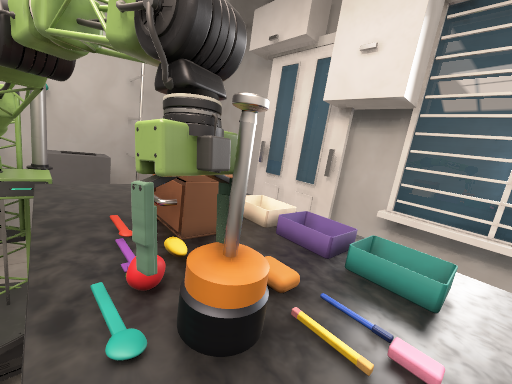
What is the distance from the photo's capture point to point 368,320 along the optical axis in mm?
368

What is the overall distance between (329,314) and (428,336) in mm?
150

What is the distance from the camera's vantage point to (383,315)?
0.387 meters

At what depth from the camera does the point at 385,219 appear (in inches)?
67.82

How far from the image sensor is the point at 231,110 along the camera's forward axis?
10.080ft

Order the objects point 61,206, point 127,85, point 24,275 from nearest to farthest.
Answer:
point 61,206
point 24,275
point 127,85

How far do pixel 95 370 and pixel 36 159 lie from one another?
3.881ft

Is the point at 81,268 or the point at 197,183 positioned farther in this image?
the point at 197,183

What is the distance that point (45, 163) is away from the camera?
3.445 feet

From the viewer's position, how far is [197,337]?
0.266 m

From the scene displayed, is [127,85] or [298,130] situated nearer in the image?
[298,130]

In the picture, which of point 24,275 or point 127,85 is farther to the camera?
point 127,85

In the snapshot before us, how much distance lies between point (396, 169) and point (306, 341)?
5.558 ft

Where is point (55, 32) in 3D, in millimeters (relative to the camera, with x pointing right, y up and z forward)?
(-288, 229, 330)

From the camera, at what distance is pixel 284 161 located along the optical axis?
225.0 cm

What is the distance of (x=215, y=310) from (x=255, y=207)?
1.622 ft

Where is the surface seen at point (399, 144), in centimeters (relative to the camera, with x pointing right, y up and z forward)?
(102.9, 34.1, 164.5)

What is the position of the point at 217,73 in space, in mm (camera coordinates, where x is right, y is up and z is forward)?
(-44, 135, 262)

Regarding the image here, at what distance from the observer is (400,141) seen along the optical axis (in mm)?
1640

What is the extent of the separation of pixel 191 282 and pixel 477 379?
14.93 inches

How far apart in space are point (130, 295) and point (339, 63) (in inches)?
70.56

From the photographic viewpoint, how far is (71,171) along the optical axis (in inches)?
77.87

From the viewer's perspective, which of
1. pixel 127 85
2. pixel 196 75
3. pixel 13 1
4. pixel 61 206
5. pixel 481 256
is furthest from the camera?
pixel 127 85
